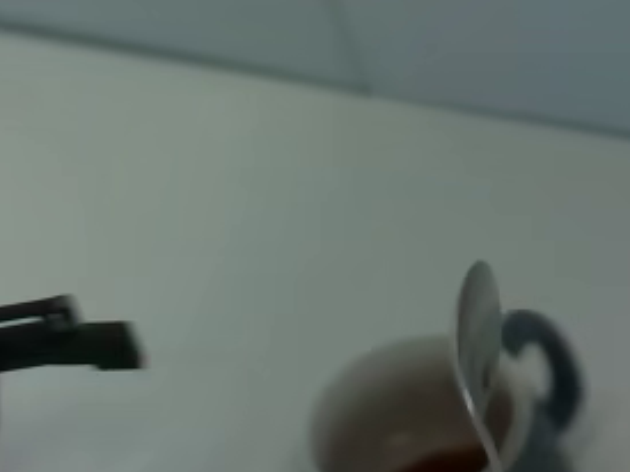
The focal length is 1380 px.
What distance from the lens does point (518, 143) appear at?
2.319 ft

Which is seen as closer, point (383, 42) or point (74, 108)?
point (383, 42)

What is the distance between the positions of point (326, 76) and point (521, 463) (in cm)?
37.1

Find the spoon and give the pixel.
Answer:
(479, 326)

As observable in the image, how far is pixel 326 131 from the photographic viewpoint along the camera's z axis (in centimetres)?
76.8

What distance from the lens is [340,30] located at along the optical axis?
29.58 inches

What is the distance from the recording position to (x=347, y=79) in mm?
780

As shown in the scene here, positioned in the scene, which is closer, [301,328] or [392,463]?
[392,463]

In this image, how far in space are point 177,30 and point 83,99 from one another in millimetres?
83

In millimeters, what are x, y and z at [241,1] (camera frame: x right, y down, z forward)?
(-42, -133, 783)

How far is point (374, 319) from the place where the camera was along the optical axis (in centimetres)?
64.0

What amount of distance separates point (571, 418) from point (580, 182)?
0.155 m

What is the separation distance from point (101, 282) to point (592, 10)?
0.285m

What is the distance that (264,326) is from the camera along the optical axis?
0.660m

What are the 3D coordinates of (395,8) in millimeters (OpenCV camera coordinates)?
(41, -117, 712)

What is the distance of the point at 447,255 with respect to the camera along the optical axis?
2.159 feet

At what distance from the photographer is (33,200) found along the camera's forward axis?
80.8cm

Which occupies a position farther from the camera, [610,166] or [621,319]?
[610,166]
